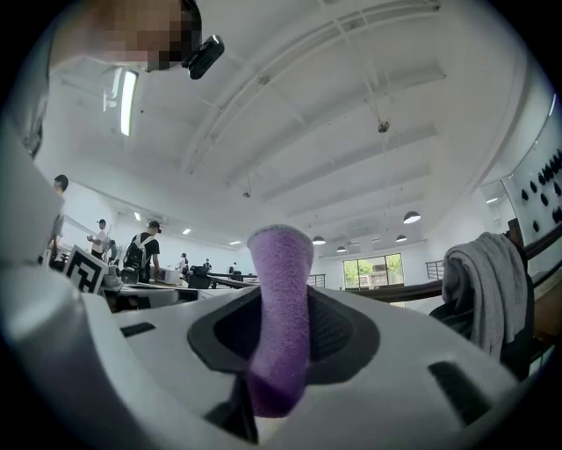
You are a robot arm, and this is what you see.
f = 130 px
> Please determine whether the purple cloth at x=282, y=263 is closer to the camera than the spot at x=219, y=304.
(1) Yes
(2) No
(2)
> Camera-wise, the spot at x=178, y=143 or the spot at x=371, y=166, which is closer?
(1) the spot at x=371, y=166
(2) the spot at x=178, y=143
(2)
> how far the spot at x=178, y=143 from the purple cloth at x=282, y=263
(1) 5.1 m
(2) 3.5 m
(2)
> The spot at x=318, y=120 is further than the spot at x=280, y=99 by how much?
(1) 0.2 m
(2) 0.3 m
(2)
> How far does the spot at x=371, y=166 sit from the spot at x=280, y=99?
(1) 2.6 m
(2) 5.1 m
(1)
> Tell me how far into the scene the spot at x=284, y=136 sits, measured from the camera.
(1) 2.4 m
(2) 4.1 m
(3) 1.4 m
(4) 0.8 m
(1)
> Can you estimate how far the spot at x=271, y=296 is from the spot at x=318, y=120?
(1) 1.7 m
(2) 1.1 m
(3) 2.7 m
(3)
